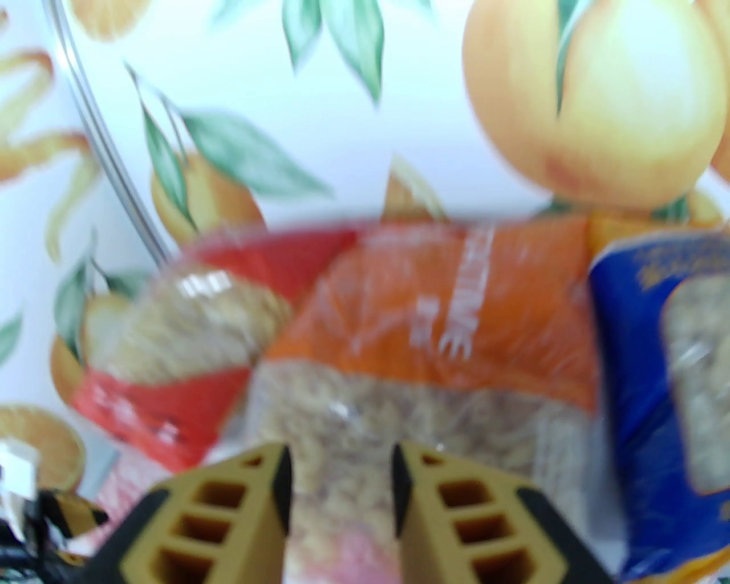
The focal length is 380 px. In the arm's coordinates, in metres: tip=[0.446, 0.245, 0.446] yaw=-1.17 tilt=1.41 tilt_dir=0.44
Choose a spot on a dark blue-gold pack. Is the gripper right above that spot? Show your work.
Dark blue-gold pack: pixel (660, 287)
Where the gripper would land: (383, 520)
Error right in the image: about 0.169 m
Error up in the image: about 0.074 m
Image right, in the arm's axes = (cos(yaw), sin(yaw)) = (cos(-1.17), sin(-1.17)) = (0.390, -0.921)
Image up, in the arm's axes = (-sin(yaw), cos(yaw)) = (0.921, 0.390)
Move = error right * image right + error up * image up = 0.169 * (0.390, -0.921) + 0.074 * (0.921, 0.390) = (0.134, -0.127) m
Goal = tip + move = (0.446, 0.245) + (0.134, -0.127) = (0.580, 0.118) m
Distance to move = sqrt(0.134^2 + (-0.127)^2) = 0.185 m
Lined up (within 0.02 m)? 0.185 >= 0.02, so no
